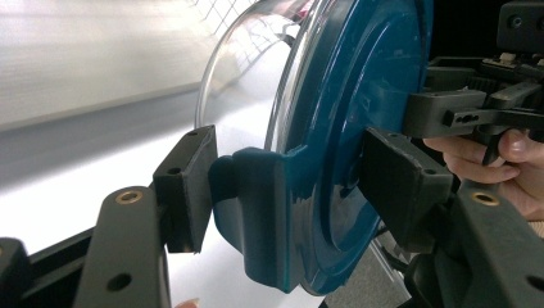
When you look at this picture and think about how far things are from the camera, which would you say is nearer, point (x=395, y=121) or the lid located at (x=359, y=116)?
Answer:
The lid located at (x=359, y=116) sits closer.
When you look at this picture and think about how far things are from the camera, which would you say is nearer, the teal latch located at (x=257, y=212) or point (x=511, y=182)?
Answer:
The teal latch located at (x=257, y=212) sits closer.
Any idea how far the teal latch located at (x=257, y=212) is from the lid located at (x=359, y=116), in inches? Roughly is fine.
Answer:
Somewhere around 2in.
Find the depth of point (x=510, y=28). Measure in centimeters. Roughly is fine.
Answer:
It's roughly 19cm from the lens.
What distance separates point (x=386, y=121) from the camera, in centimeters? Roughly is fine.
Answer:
The camera is 13cm from point (x=386, y=121).
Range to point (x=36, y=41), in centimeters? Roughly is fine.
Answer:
I'd say 24cm.
